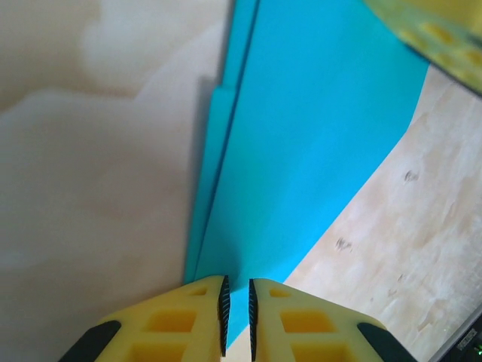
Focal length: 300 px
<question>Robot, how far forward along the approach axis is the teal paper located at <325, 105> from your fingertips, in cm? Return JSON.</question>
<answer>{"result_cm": 2.7}</answer>
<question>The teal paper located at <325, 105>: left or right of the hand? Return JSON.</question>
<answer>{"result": "right"}</answer>
